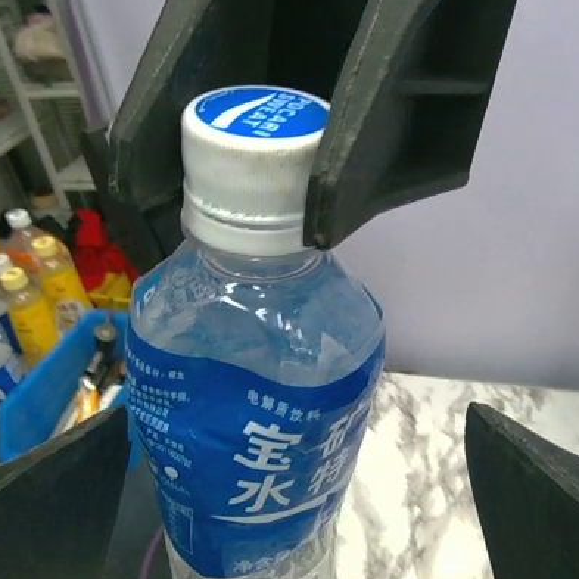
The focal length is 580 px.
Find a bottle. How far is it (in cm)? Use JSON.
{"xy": [257, 344], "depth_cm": 12.2}
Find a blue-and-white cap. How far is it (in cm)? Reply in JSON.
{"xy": [252, 137], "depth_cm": 9.7}
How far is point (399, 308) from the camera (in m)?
0.825
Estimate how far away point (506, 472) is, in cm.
11.3
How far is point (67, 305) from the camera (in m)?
0.832
